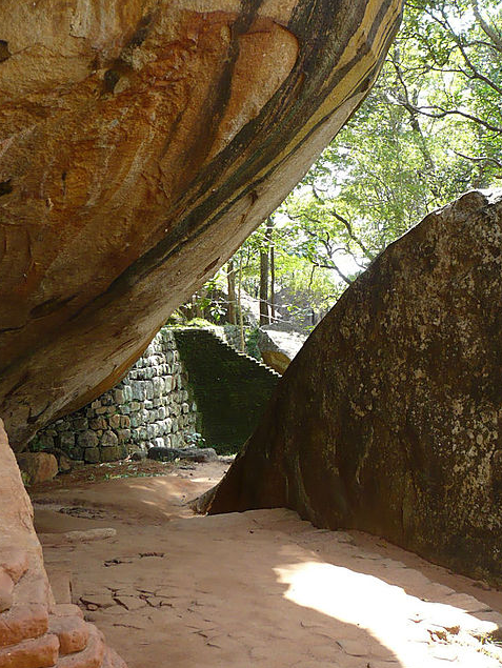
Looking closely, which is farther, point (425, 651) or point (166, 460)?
point (166, 460)

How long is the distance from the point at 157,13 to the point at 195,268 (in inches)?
111

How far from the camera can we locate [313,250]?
1645 centimetres

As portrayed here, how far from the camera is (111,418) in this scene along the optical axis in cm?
1202

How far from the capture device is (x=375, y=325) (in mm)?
5150

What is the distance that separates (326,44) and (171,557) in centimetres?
320

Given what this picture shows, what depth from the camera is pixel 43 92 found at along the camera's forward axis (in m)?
4.35

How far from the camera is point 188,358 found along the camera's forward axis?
14.4 m

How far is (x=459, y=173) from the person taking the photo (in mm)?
15609

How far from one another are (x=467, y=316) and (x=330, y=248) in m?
14.8

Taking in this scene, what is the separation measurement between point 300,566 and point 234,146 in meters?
2.61

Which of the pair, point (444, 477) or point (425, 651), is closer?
point (425, 651)

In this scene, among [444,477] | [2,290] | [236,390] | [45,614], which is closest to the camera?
[45,614]

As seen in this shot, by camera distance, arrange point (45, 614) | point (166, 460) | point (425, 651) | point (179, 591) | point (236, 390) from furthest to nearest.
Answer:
point (236, 390), point (166, 460), point (179, 591), point (425, 651), point (45, 614)

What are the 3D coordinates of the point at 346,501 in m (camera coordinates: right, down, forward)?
(0.62, 1.09, 5.24)

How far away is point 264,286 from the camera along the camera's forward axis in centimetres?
1794

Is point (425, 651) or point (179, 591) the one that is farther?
point (179, 591)

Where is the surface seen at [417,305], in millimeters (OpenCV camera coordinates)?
(1016, -175, 4881)

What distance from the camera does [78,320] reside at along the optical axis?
660 centimetres

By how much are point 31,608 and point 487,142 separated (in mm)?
13665

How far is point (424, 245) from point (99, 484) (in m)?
5.60

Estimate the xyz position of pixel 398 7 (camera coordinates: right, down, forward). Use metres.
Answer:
(1.01, -2.24, 5.40)

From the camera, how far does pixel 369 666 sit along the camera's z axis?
3.01 meters
